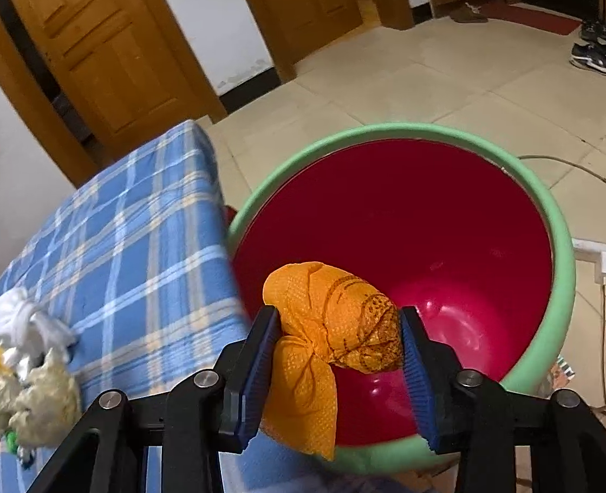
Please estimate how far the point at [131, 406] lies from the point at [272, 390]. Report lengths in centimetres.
4.7
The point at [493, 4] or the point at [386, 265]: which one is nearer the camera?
point at [386, 265]
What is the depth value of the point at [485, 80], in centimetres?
113.2
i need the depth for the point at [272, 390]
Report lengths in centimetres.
10.4
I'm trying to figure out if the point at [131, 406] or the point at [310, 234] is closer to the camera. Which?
point at [131, 406]
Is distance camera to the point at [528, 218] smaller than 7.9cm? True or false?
false
